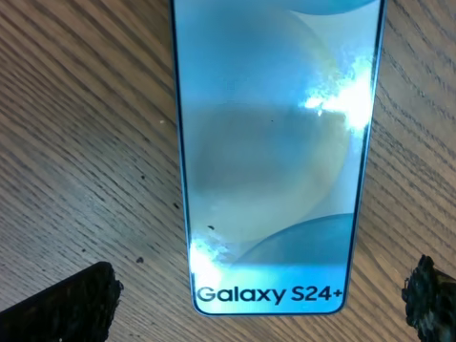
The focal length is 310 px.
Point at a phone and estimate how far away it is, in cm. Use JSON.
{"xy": [277, 55], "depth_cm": 11.1}
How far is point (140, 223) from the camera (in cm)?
14.3
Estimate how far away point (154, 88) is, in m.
0.122
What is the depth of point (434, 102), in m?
0.131
